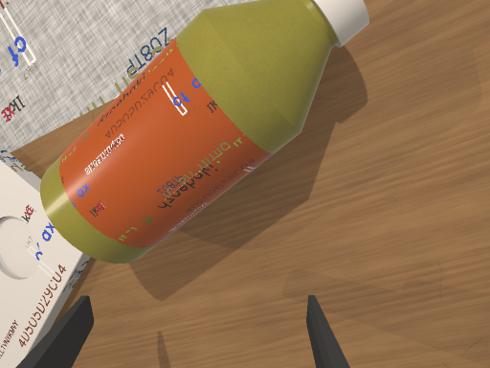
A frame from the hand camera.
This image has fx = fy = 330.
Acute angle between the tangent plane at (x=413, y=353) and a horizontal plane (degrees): 0°
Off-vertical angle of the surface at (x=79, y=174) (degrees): 76°
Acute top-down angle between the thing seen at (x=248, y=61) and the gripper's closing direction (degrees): 38°
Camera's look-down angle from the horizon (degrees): 72°
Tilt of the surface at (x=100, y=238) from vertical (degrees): 58°
